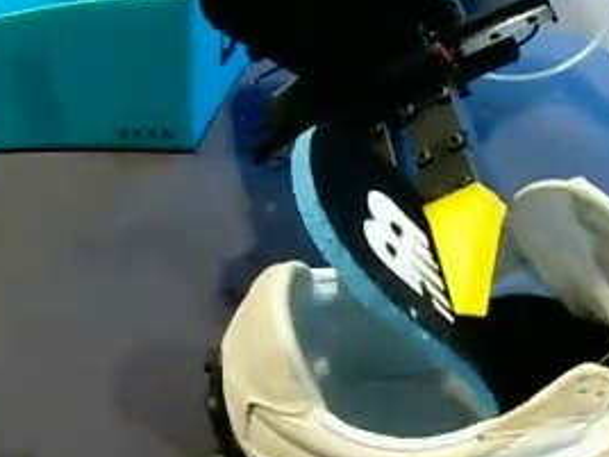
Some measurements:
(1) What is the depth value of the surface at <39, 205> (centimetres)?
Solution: ~35.6 centimetres
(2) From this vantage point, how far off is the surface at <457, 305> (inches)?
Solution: ~5.3 inches
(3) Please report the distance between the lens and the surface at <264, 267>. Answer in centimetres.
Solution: ~31.5 centimetres
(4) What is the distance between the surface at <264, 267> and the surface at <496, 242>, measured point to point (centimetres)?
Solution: ~19.6 centimetres
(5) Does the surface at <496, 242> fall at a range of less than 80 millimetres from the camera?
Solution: no
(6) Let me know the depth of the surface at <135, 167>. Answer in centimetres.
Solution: ~39.0 centimetres
